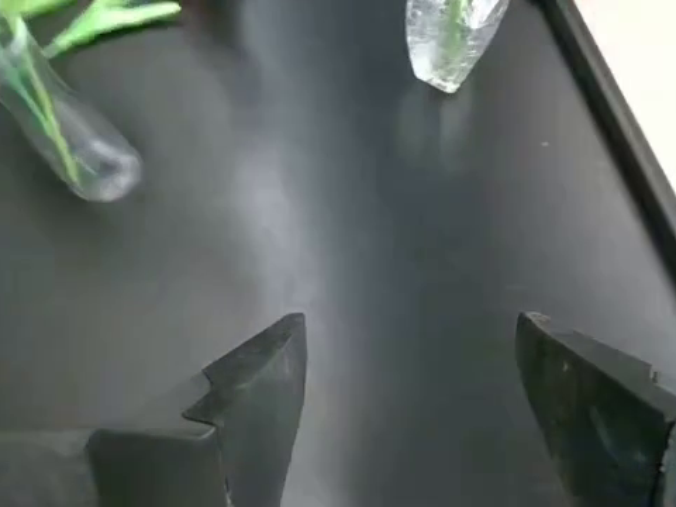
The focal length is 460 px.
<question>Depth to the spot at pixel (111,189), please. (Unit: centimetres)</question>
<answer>Roughly 39 cm.</answer>
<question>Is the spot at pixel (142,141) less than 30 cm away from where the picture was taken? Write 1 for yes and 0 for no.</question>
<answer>0</answer>
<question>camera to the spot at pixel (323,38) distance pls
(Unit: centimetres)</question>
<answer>The depth is 46 cm.</answer>
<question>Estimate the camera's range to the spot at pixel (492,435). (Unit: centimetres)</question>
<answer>31 cm or so.</answer>
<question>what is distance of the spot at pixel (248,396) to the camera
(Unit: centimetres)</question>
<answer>I'd estimate 7 cm.</answer>
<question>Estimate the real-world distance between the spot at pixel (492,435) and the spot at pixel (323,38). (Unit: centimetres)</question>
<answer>Around 40 cm, point to point.</answer>
